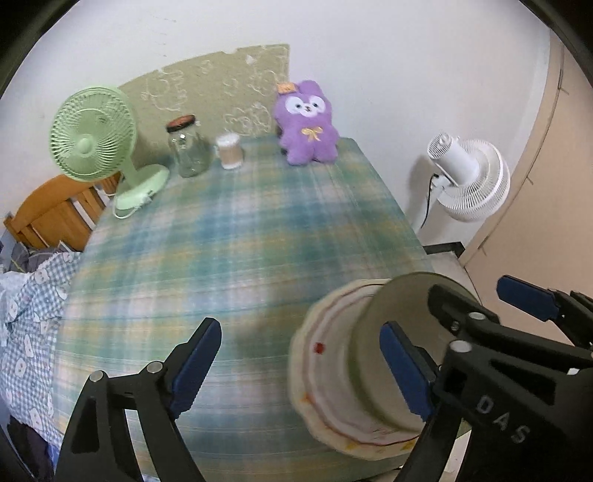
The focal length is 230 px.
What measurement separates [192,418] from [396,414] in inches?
9.14

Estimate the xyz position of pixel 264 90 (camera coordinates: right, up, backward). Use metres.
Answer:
(-0.088, 0.426, -0.457)

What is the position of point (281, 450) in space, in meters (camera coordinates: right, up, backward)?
(-0.020, -0.213, -0.186)

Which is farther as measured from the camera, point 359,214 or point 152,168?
point 152,168

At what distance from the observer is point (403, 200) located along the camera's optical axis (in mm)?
841

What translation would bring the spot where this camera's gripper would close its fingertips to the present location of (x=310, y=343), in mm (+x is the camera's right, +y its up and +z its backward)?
(11, -48, -83)

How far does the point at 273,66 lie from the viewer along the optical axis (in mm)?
407

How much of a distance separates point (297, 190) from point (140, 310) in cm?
35.6

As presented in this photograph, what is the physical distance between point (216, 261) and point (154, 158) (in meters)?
0.480

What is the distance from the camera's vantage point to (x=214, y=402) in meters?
0.218

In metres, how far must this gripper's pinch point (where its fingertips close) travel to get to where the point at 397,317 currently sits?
0.076

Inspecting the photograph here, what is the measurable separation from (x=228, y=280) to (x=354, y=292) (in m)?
0.179

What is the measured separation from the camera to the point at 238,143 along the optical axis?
1.500ft

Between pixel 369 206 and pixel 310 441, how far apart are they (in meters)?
0.389

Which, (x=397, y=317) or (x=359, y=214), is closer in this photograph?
(x=397, y=317)

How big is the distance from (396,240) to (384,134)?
0.440 metres

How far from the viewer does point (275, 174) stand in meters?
0.470

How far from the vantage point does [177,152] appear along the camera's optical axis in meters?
0.416

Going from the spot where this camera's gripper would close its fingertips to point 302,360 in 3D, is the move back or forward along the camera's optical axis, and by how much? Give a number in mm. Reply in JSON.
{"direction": "forward", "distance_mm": 80}

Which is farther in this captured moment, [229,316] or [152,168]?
[152,168]

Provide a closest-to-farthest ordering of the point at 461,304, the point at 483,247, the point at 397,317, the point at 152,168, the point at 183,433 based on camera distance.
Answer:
the point at 461,304
the point at 397,317
the point at 183,433
the point at 152,168
the point at 483,247

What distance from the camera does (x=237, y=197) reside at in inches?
16.88

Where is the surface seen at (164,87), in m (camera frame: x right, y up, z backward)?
(-0.343, 0.436, -0.381)

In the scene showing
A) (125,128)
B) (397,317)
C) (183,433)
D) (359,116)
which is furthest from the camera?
(359,116)

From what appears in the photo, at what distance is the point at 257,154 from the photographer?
1.734 ft

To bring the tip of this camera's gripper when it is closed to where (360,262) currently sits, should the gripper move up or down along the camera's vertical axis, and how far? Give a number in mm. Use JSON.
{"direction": "up", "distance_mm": 29}

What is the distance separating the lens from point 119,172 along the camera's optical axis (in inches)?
20.78
